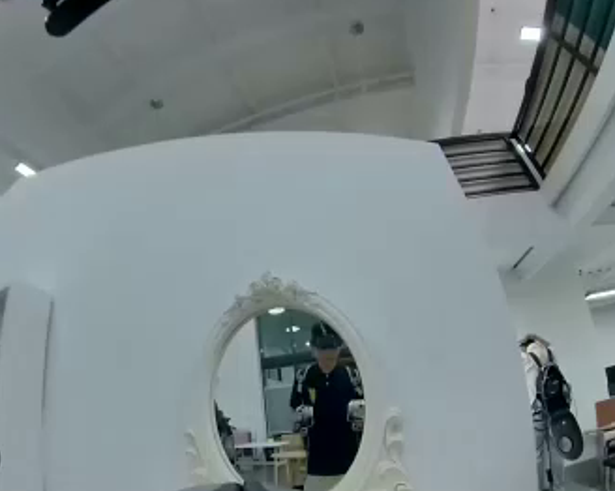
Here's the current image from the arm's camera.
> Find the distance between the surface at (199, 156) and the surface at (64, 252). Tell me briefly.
Roughly 0.93 m.
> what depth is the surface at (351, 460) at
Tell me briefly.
About 0.61 m.
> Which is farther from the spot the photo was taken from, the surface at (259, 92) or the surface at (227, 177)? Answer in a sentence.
The surface at (259, 92) sits farther back.
